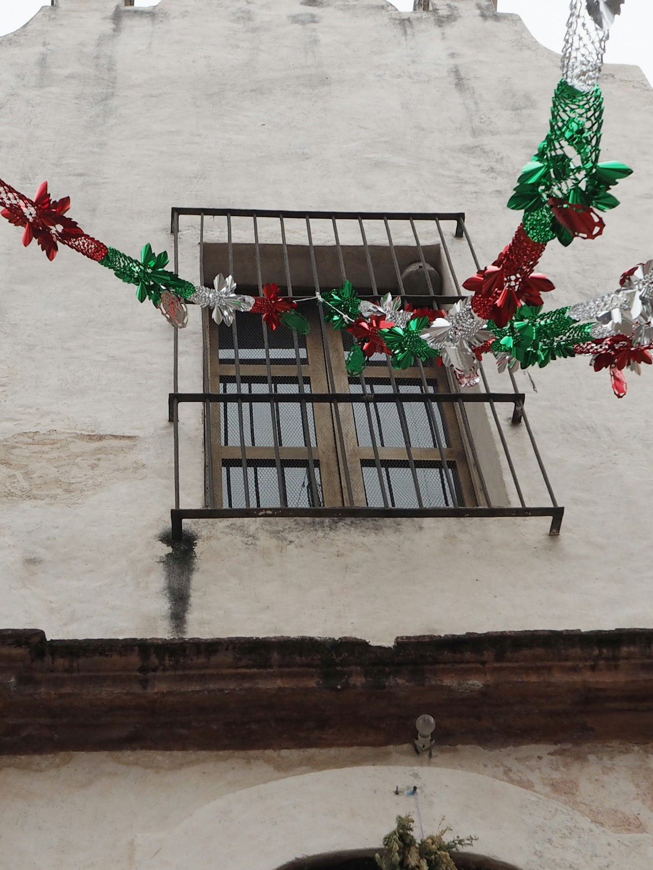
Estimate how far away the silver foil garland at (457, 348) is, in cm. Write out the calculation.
Opposite edges: (433, 320), (480, 382)
Physical size ≈ 24.7 cm
Apparent size = √((480 - 433)² + (382 - 320)²) = 78 px
Focal length ≈ 1540 px
Depth = focal length · physical size / apparent size = 1540 · 24.7 / 78 = 487.7 cm
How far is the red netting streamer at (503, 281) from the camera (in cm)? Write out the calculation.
Opposite edges: (545, 245), (476, 315)
Physical size ≈ 30.1 cm
Apparent size = √((545 - 476)² + (315 - 245)²) = 98 px
Depth = focal length · physical size / apparent size = 1540 · 30.1 / 98 = 473.0 cm
